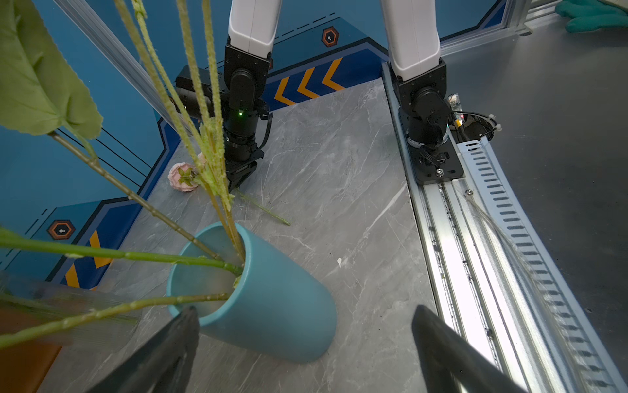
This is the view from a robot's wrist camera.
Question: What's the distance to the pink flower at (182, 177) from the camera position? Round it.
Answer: About 58 cm.

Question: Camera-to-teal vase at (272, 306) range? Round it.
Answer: About 17 cm.

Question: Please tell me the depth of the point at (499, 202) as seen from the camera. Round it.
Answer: About 32 cm.

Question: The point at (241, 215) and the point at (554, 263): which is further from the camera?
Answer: The point at (241, 215).

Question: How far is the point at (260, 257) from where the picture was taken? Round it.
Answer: About 16 cm.

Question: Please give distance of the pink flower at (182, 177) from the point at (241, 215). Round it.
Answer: About 22 cm.

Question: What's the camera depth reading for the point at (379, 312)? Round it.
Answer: About 29 cm.

